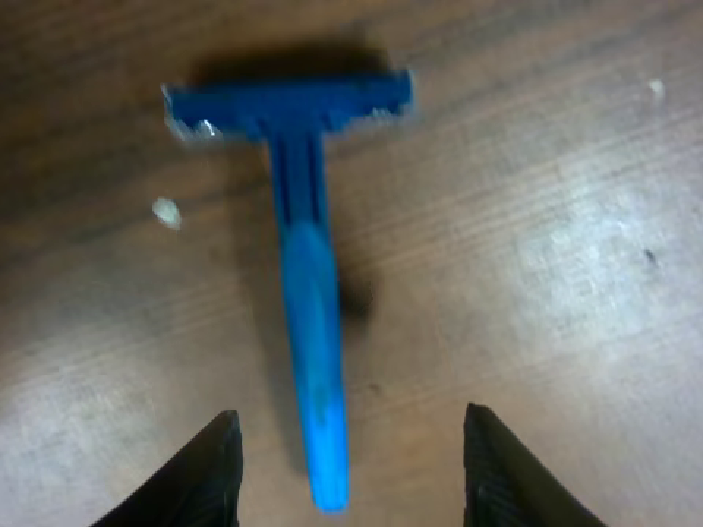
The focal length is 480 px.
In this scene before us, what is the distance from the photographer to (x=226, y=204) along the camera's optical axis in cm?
9.7

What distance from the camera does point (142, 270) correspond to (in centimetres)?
10.2

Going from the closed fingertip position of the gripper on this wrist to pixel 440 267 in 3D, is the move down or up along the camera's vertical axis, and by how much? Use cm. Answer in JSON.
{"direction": "up", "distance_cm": 3.4}

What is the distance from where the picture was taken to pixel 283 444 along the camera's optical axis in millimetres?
132

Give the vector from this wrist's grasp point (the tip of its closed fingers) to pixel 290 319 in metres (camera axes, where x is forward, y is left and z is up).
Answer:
(0.002, 0.009, 0.023)

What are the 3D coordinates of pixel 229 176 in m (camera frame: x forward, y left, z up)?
(0.095, 0.025, 0.017)

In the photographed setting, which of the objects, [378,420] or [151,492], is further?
[378,420]

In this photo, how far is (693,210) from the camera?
0.109 m

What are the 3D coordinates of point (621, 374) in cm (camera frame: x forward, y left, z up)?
(13.1, -7.3, -3.0)

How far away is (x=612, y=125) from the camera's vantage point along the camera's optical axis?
9.7 centimetres

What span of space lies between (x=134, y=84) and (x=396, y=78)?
0.155ft

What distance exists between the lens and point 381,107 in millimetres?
82

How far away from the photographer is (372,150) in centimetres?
9.5

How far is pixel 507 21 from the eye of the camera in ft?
0.283

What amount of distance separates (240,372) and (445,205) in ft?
0.211

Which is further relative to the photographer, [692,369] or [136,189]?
[692,369]

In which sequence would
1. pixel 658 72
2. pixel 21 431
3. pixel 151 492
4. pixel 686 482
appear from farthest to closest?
pixel 686 482
pixel 21 431
pixel 658 72
pixel 151 492

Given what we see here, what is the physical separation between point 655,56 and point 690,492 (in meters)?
0.144

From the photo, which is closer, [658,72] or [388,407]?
[658,72]

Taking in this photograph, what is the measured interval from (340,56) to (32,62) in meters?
0.055

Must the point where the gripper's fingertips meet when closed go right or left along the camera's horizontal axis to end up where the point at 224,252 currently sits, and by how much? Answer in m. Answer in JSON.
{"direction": "left", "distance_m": 0.024}

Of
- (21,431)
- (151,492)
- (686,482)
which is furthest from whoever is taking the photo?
(686,482)

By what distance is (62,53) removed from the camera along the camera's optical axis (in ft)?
0.266

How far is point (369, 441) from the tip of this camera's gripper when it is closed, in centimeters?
4.3

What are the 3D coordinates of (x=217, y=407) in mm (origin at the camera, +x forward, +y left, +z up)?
(123, 35, -38)

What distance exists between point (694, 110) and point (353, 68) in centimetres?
7.0

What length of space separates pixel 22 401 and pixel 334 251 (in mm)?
89
